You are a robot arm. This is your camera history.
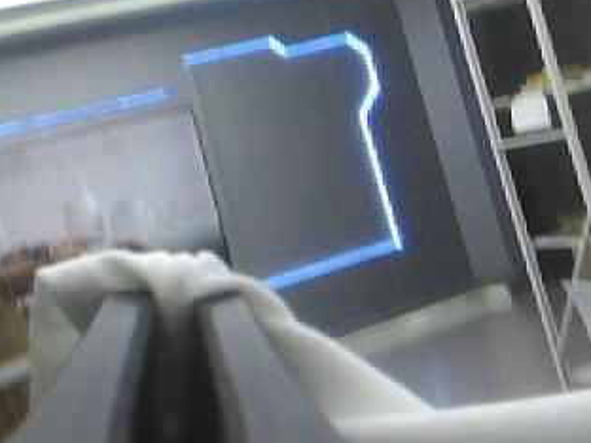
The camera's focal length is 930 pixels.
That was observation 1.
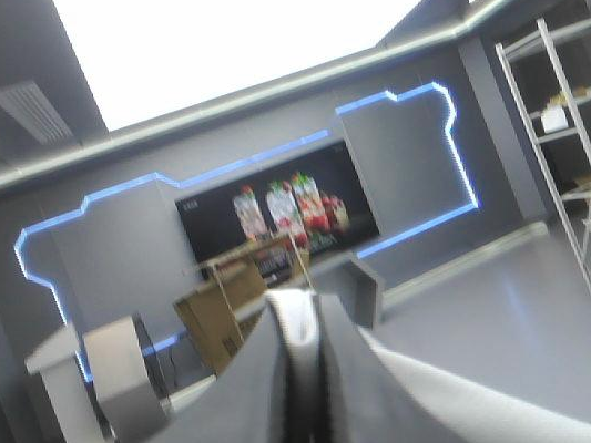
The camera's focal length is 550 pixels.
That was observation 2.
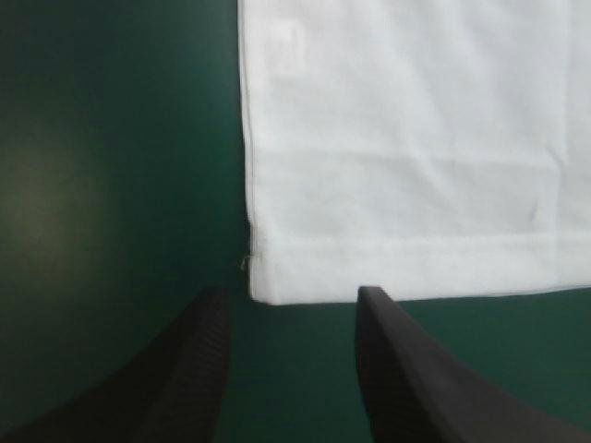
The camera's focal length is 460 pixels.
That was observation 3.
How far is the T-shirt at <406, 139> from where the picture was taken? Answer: 181 millimeters.
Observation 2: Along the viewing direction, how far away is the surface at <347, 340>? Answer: 95 millimeters.
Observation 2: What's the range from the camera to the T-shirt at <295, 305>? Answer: 109 millimeters.
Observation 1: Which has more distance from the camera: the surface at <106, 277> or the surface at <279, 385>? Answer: The surface at <106, 277>.
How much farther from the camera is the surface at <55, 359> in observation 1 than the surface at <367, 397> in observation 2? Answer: 53 millimeters.
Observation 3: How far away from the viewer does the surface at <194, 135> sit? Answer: 168 millimeters.
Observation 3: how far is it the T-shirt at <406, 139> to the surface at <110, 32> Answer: 115 millimeters.
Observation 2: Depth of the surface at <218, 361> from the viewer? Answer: 4438 millimeters.
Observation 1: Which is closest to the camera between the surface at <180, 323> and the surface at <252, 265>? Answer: The surface at <180, 323>.
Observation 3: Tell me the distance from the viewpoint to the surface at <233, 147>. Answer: 170 millimeters.
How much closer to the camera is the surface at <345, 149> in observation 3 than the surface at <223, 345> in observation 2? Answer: 4264 millimeters.
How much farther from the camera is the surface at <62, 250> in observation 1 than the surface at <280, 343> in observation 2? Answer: 5761 millimeters.
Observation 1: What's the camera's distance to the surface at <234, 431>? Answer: 86 millimeters.
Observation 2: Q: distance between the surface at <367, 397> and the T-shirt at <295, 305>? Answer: 33 millimeters.
